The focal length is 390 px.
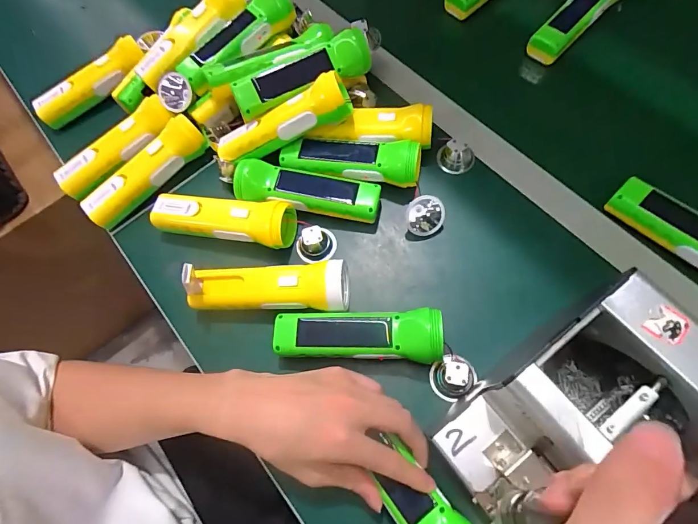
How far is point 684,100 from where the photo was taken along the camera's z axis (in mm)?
534

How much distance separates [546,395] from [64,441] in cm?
38.2

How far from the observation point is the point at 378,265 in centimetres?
44.2

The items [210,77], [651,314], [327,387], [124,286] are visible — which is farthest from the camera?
[124,286]

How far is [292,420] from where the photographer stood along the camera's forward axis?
0.307 m

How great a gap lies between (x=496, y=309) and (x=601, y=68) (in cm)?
40.1

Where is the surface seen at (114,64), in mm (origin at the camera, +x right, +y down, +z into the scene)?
(-323, -273, 543)

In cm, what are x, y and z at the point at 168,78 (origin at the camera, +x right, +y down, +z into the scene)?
(-21.8, -22.2, 47.7)

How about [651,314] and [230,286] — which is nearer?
[651,314]

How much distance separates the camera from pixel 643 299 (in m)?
0.257

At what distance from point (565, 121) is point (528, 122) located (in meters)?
0.050

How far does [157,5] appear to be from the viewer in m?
0.817

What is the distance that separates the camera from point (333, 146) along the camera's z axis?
466 mm

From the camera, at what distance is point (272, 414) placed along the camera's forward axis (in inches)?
12.24

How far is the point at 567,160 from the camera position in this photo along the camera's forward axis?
0.620 m

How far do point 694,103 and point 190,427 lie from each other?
729 millimetres

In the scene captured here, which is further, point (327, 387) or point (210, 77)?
point (210, 77)

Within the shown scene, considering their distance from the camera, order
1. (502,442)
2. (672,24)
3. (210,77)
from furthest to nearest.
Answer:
(672,24) > (210,77) > (502,442)

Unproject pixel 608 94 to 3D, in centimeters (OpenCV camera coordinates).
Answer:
(36.5, -23.5, 55.3)

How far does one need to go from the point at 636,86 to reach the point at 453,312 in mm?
430

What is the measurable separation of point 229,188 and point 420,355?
1.010 ft

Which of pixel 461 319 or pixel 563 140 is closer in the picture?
pixel 461 319

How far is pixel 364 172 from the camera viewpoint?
450 millimetres
